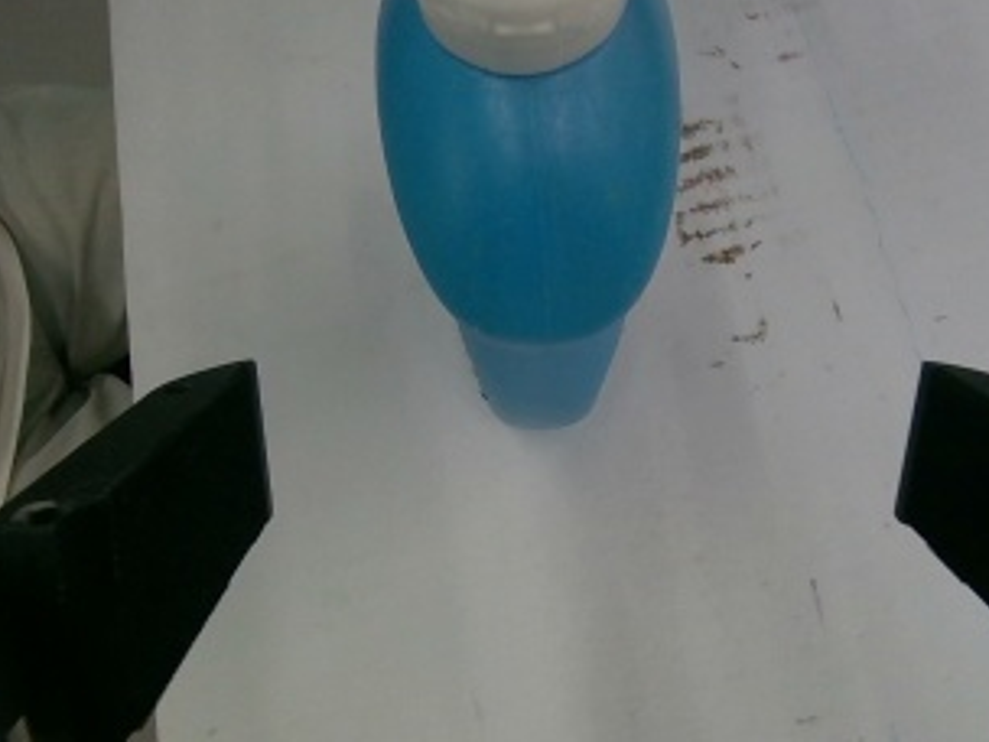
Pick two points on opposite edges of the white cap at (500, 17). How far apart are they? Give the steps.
Actual size ≈ 2.7 cm
Endpoints: (427, 17), (619, 17)
Apparent size = 619 - 427 = 192 px
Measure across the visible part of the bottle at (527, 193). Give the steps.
Actual size ≈ 4.7 cm
Endpoints: (395, 193), (671, 193)
Apparent size = 671 - 395 = 276 px
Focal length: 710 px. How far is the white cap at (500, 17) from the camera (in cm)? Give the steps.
Depth = focal length · actual size / apparent size = 710 · 2.7 / 192 = 10.0 cm
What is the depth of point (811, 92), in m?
0.294
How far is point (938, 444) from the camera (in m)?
0.092
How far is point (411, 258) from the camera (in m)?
0.285
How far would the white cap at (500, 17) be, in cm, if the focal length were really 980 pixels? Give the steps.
Depth = focal length · actual size / apparent size = 980 · 2.7 / 192 = 13.8 cm
